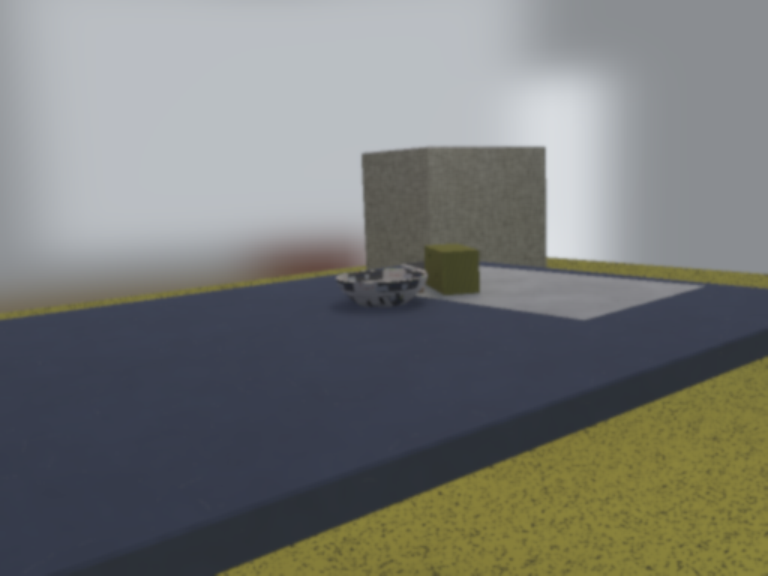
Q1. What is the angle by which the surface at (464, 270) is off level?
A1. 90°

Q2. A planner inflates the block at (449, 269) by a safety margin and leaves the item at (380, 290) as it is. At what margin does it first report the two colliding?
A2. 2.9 cm

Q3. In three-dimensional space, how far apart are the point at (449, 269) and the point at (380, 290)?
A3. 12.8 cm

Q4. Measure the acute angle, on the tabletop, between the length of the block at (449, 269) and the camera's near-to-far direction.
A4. 10°

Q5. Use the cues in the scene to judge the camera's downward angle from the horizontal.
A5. 9°

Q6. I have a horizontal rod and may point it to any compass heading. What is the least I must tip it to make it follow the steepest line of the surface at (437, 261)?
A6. 90°

